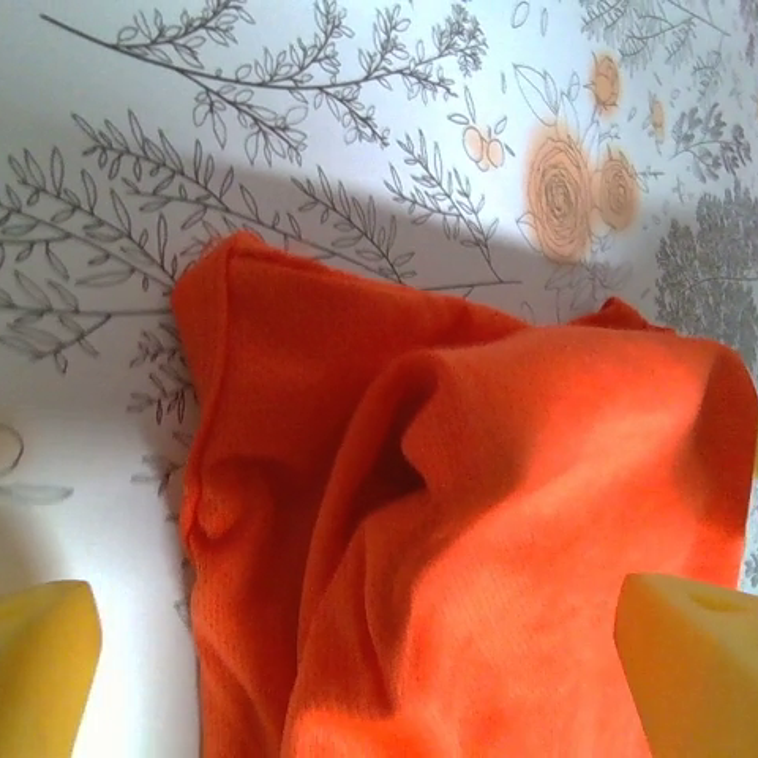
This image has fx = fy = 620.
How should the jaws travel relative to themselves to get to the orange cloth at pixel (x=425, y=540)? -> Right by 11 mm, then up by 5 mm, then forward by 9 mm.
